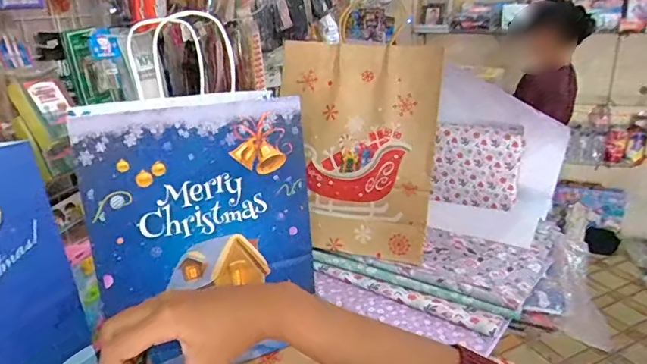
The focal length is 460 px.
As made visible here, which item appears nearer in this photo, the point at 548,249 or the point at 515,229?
the point at 548,249

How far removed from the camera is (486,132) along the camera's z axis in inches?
36.72

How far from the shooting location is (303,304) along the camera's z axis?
0.355 meters

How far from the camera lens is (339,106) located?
721 millimetres

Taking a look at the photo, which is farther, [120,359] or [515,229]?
[515,229]

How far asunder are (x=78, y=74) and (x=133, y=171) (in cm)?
38.2

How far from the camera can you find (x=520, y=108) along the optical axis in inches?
33.45

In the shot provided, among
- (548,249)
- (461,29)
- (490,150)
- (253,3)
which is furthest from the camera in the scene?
(461,29)

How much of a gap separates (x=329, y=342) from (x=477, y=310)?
35.9 centimetres

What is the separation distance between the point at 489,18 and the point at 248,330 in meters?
2.162

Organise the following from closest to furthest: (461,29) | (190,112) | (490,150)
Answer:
(190,112) → (490,150) → (461,29)

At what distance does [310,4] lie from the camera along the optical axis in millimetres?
2099

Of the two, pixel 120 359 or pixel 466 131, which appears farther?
pixel 466 131

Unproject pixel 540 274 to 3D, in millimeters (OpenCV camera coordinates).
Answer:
(342, 146, 730)

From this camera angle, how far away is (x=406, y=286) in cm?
69.0

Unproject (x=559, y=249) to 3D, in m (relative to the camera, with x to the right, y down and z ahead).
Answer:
(0.411, 0.117, 0.807)

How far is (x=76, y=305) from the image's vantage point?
0.615m

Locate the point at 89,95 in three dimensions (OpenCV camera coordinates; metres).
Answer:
(-0.402, -0.148, 0.797)

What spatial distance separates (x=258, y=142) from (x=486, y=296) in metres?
0.377

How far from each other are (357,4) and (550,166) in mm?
2020

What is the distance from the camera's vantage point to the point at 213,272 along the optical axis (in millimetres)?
564

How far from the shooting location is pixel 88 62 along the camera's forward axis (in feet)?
2.551

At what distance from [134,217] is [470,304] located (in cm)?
45.4
